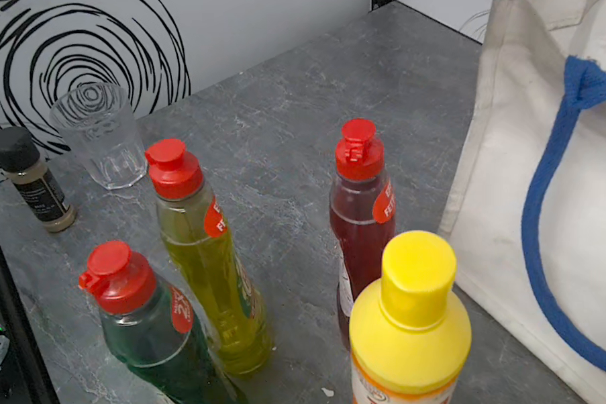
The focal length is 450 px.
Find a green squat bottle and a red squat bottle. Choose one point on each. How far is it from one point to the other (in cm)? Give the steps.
Green squat bottle: pixel (194, 227), depth ≈ 28.8 cm
Red squat bottle: pixel (364, 207), depth ≈ 28.7 cm
Gap in the image plane ≈ 10.9 cm
Depth gap = 28.8 - 28.7 = 0.1 cm
Straight-line distance = √(gap in the image plane² + depth gap²) = √(10.9² + 0.1²) = 10.9 cm
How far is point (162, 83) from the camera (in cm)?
70.4
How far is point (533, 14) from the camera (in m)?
0.27
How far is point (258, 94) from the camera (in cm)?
65.7
